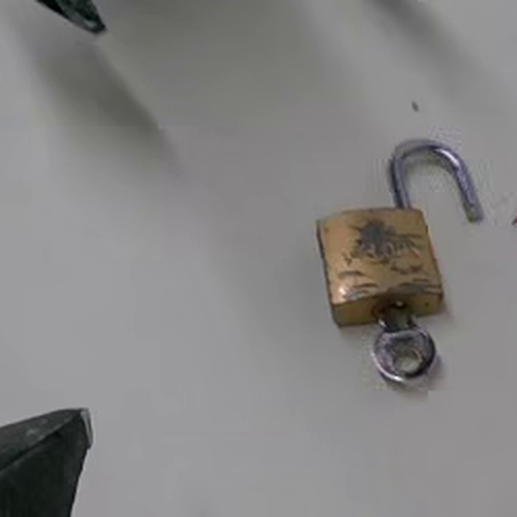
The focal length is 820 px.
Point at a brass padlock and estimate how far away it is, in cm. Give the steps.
Position in the image: (381, 265)
Edge pixels: (319, 229), (438, 269)
Size in pixels = sqrt((438 - 319)^2 + (269 - 229)^2) = 126 px
True size ≈ 2.7 cm
Distance from the camera = focal length * true size / size in pixels = 820 * 2.7 / 126 = 17.6 cm
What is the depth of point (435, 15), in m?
0.22
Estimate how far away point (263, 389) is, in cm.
16.8
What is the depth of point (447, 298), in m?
0.17
